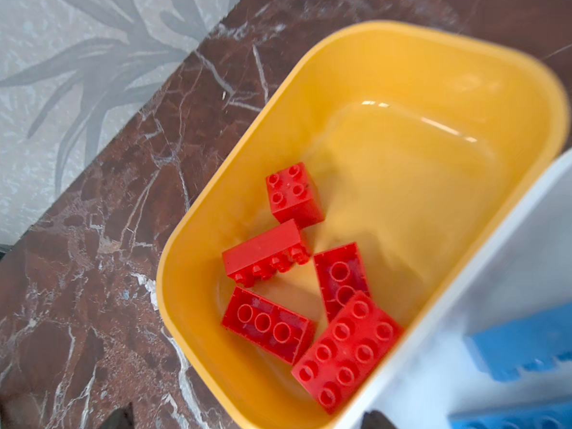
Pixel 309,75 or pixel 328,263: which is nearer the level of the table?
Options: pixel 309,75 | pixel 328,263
pixel 328,263
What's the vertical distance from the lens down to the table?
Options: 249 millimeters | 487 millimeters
249 millimeters
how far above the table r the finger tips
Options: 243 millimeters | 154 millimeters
154 millimeters
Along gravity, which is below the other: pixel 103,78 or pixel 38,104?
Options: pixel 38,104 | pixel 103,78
pixel 103,78
